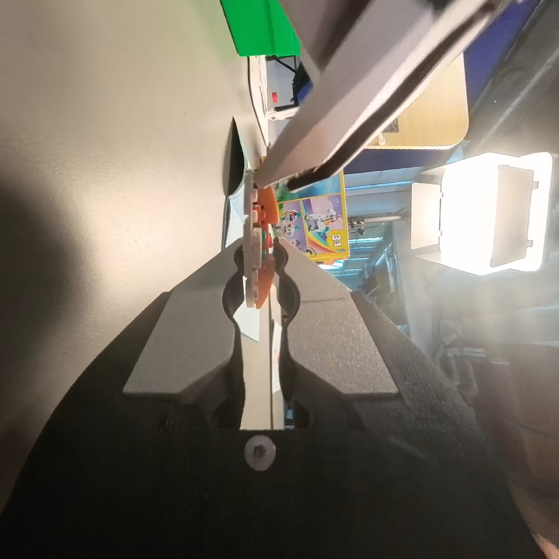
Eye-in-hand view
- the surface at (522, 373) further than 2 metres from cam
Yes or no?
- yes
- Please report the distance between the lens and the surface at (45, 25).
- Roughly 0.081 metres from the viewpoint.
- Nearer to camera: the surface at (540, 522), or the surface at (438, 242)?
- Looks like the surface at (438, 242).
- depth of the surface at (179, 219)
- Maybe 0.171 metres.
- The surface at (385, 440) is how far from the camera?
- I'd say 0.056 metres.
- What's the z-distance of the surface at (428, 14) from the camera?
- Close to 0.063 metres.
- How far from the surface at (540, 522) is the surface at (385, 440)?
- 4.523 metres or so.
